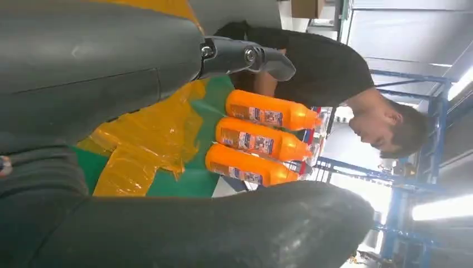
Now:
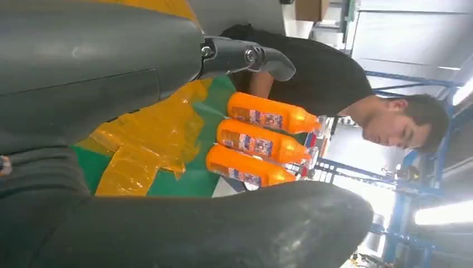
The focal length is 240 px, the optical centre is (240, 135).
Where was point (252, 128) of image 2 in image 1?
[252, 125]
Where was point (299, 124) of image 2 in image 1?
[299, 120]
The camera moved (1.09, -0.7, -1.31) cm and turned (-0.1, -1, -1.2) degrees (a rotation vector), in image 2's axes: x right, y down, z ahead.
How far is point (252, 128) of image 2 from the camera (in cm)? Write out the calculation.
Match in image 1: (252, 125)
Lens distortion: small
With the camera's turn undone = (252, 125) rotated by (0.1, 1, 1.2) degrees = (256, 125)
Parallax in x = 256 − 252 = 4 px, too small to triangulate
Depth by eye ≈ 71.2 cm
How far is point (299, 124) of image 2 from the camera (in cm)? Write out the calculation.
Match in image 1: (299, 120)
Lens distortion: small
With the camera's turn undone = (299, 120) rotated by (0.1, 1, 1.2) degrees = (304, 121)
Parallax in x = 304 − 299 = 5 px, too small to triangulate
Depth by eye ≈ 68.0 cm
